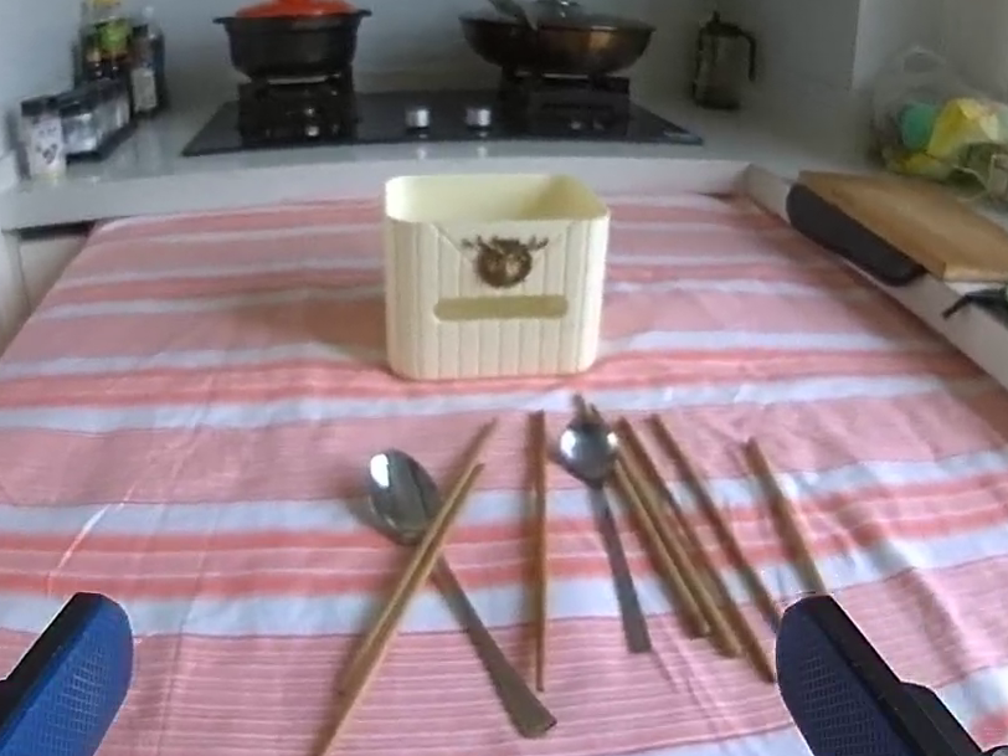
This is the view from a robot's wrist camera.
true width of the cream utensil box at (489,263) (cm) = 16
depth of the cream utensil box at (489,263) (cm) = 53
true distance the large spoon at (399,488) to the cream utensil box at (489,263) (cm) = 18
